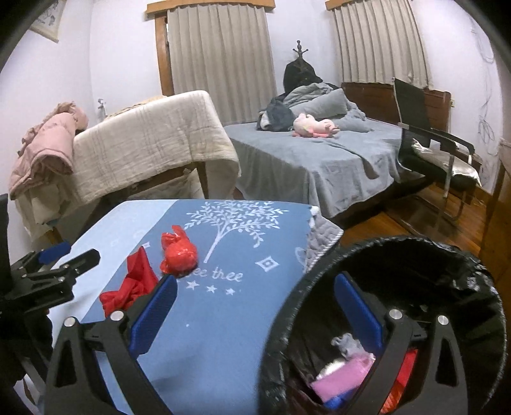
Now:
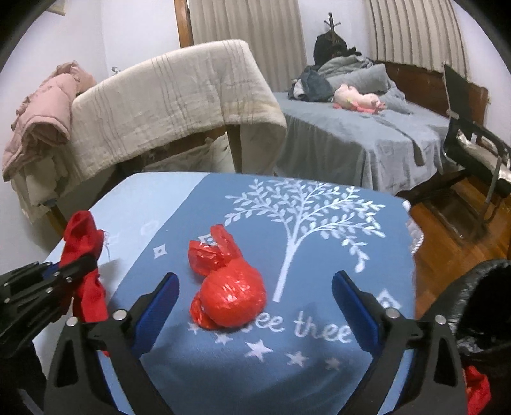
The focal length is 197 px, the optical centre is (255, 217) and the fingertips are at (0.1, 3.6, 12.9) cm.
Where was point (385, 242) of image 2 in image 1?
[279, 231]
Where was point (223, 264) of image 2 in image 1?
[176, 241]
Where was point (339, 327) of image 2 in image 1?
[236, 273]
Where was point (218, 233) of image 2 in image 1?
[176, 228]
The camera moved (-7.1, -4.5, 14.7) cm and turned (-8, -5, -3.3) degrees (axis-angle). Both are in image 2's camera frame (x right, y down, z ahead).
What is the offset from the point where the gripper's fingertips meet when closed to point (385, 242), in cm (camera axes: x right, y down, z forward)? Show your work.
Same point in image 1: (279, 231)
Lens distortion: too large to triangulate
Estimated depth ≈ 17.6 cm
Right of the camera ≈ 13.9 cm
Down from the camera ≈ 2.7 cm
Offset = (right, down, depth) - fingertips = (13.9, 2.7, 17.6) - (0.1, 3.6, 12.9) = (13.8, -0.9, 4.7) cm
Would closing now pinch that exact spot? no
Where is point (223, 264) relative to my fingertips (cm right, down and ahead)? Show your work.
Same point in image 1: (176, 241)
Lens distortion: small
Without the rotation = (176, 241) rotated by (8, 5, 3.3) degrees = (195, 209)
Parallax in y = 209 - 264 = -55 px
Pixels from centre = 209 - 217 = -8 px
Depth = (focal length × move down - pixels from centre × move ahead) / parallax = (197 × (-4.5) - (-8) × 14.7) / (-55) = (-886.5 - (-117.6)) / (-55) = -768.9 / (-55) = 14.0 cm
Right of the camera ≈ -2.4 cm
Down from the camera ≈ 3.5 cm
Offset = (right, down, depth) - fingertips = (-2.4, 3.5, 14.0) - (0.1, 3.6, 12.9) = (-2.5, -0.1, 1.1) cm
Would closing now pinch that exact spot? maybe
